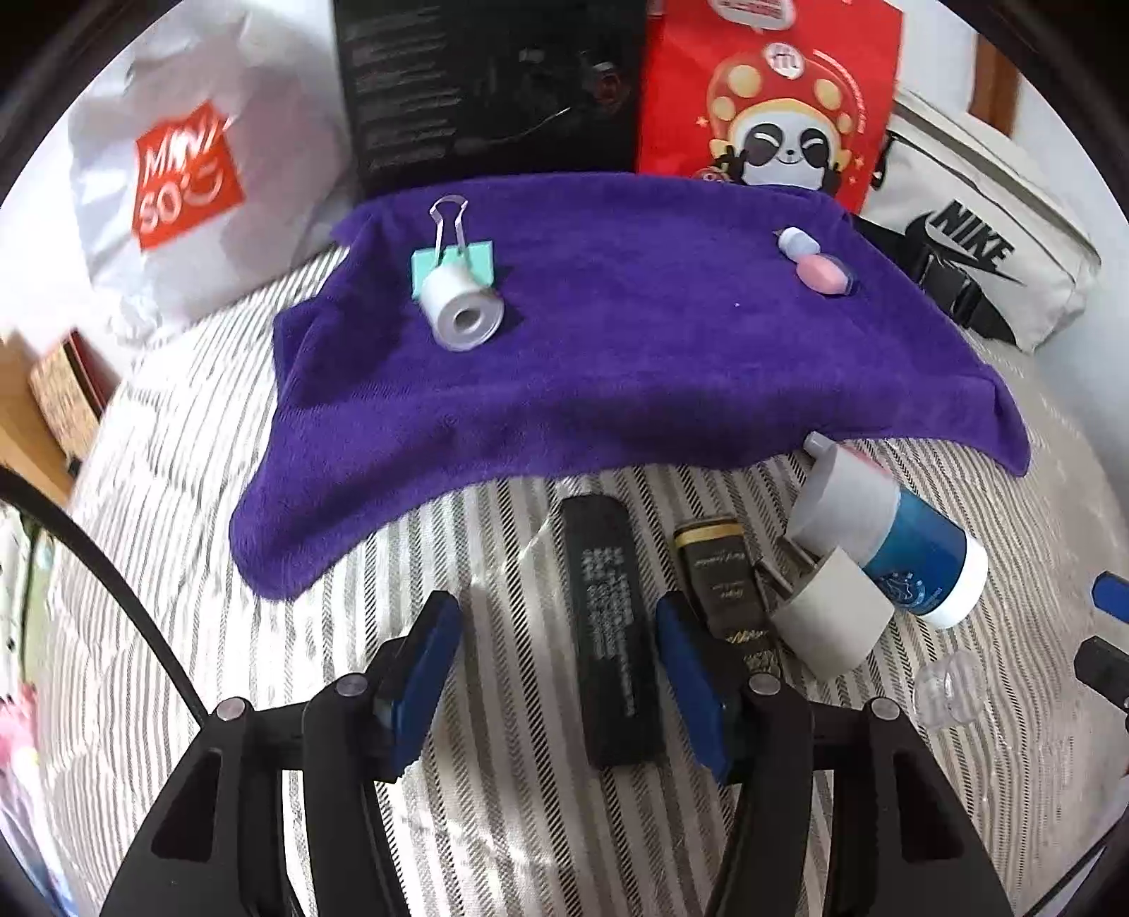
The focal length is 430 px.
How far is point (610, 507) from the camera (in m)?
0.132
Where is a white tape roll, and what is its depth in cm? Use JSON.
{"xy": [461, 314], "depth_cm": 16.7}
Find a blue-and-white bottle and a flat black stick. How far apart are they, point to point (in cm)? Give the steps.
Blue-and-white bottle: pixel (896, 544), depth: about 10.1 cm
Flat black stick: pixel (610, 635), depth: about 11.1 cm
Gap across the image: about 9.1 cm
Depth gap = 11.1 - 10.1 = 1.0 cm
Total distance = sqrt(gap across the image^2 + depth gap^2) = sqrt(9.1^2 + 1.0^2) = 9.2 cm
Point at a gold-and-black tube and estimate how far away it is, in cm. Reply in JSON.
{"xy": [720, 579], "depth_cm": 11.9}
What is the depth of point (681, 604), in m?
0.107
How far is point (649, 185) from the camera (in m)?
0.234
